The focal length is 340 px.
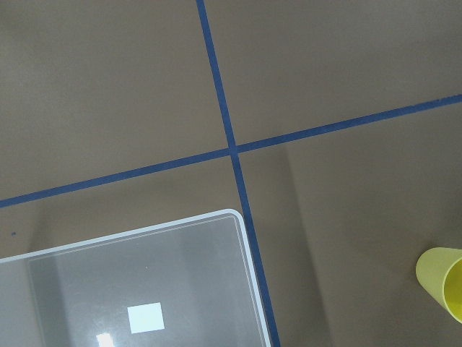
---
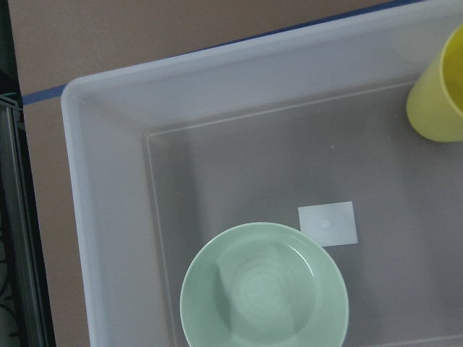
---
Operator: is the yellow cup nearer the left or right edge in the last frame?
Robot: right
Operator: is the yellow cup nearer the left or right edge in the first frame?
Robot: right
